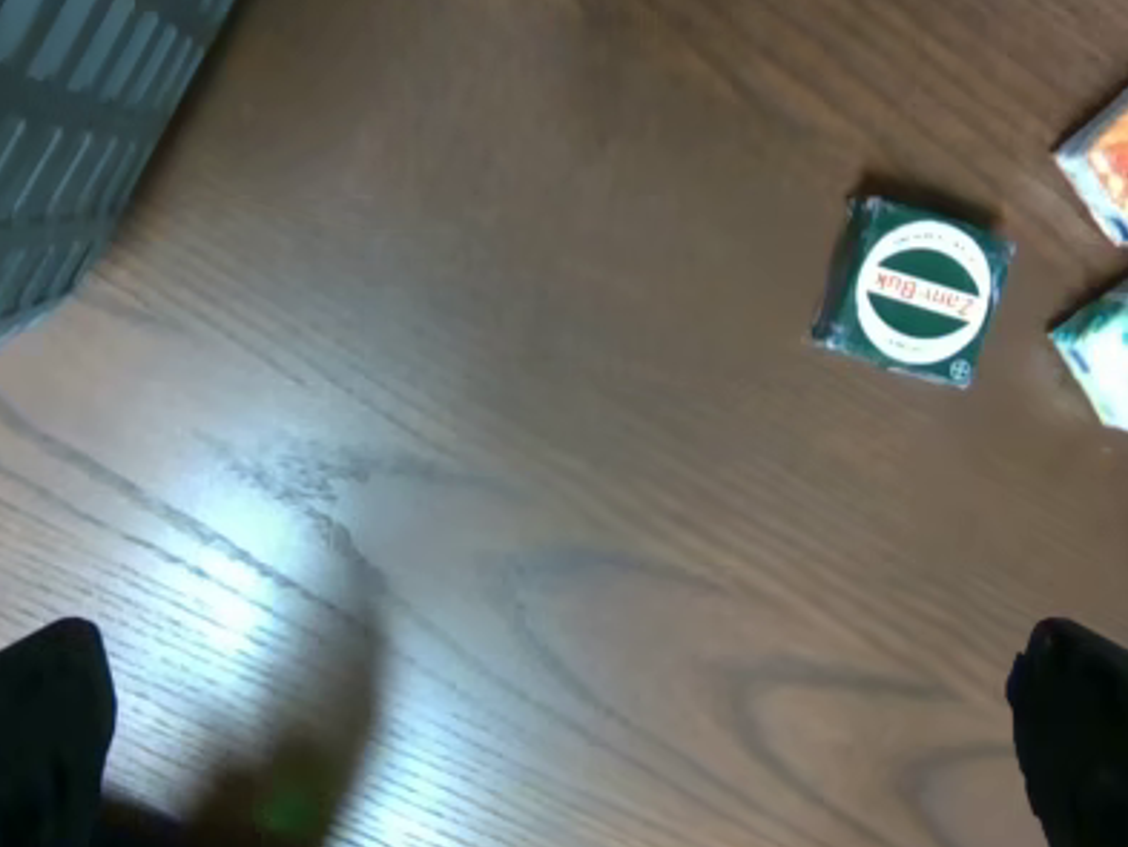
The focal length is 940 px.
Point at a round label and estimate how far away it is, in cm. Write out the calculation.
Location: (928, 277)
Endpoints: (924, 222), (924, 363)
Size in pixels = 363 - 222 = 141 px
Physical size: about 5.5 cm
Depth = focal length * physical size / size in pixels = 940 * 5.5 / 141 = 36.7 cm
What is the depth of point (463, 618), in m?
0.391
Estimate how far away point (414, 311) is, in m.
0.374
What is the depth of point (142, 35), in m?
0.264
